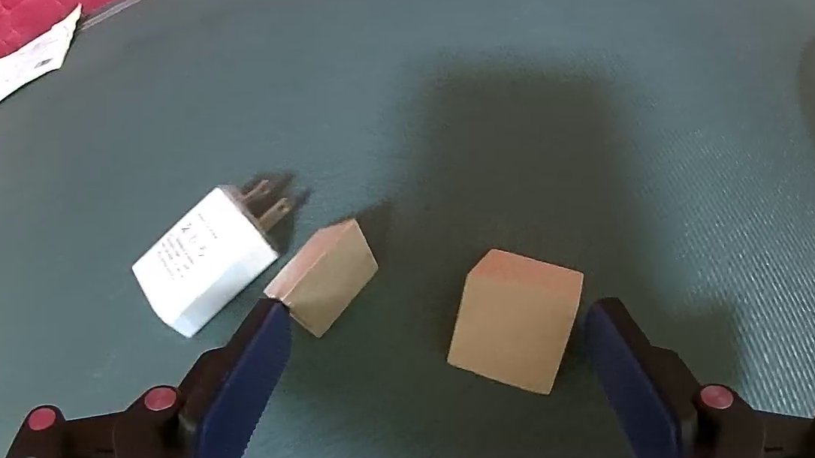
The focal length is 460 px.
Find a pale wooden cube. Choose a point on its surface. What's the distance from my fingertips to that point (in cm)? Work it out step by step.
Where the fingertips would meet: at (442, 298), depth ≈ 13.1 cm
Pale wooden cube: at (515, 315), depth ≈ 11.2 cm
Forward = object depth - fingertip depth = 11.2 - 13.1 = -1.9 cm
Right of the fingertips ≈ 1.8 cm
Down from the fingertips ≈ 0.0 cm
Total distance = sqrt(forward^2 + right^2 + down^2) = sqrt((-1.9)^2 + 1.8^2 + 0.0^2) = 2.6 cm
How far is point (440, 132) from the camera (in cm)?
17.8
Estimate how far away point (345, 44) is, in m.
0.226
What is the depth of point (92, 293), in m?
0.146
